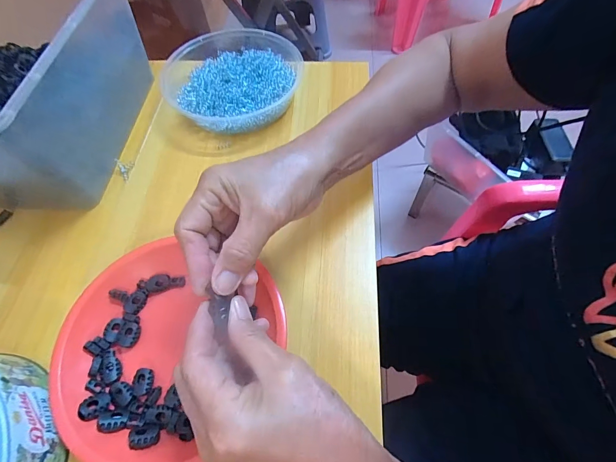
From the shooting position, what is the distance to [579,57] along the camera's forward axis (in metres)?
0.238

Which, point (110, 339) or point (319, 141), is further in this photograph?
point (110, 339)

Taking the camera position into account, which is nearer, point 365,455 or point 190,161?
point 365,455

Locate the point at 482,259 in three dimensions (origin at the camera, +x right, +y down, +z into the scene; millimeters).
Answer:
(240, 40, 441)

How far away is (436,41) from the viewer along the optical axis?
313 millimetres

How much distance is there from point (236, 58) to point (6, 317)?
1.346 feet

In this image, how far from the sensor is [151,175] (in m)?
0.400

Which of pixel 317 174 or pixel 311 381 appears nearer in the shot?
pixel 311 381

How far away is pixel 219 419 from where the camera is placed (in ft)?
0.535

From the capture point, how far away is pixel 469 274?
1.447 ft

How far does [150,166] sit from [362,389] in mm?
353

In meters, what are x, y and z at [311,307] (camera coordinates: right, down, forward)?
(0.004, 0.075, 0.311)

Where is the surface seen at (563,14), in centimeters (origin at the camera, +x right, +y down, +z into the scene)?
(18.5, -15.8, 23.3)

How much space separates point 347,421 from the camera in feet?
0.617

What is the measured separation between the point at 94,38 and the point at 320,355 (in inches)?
16.99

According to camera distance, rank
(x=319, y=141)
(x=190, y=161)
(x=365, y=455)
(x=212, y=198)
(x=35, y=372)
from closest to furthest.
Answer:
1. (x=365, y=455)
2. (x=212, y=198)
3. (x=319, y=141)
4. (x=35, y=372)
5. (x=190, y=161)

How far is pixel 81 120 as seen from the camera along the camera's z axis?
0.369 metres

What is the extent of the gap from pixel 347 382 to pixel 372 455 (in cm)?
9.0

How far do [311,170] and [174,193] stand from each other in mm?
224

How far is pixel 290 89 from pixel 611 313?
381 mm

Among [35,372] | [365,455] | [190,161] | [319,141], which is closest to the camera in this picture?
[365,455]

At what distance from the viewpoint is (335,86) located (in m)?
0.502

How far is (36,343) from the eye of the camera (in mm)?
305
